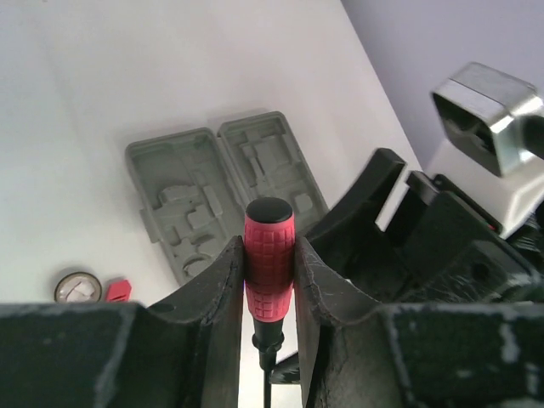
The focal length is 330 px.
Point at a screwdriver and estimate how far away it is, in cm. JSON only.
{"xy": [269, 229], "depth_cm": 12.4}
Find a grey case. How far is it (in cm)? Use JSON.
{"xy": [197, 178], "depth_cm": 43.3}
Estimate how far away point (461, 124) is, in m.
0.151
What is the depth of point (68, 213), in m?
0.353
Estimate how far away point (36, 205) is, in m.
0.341
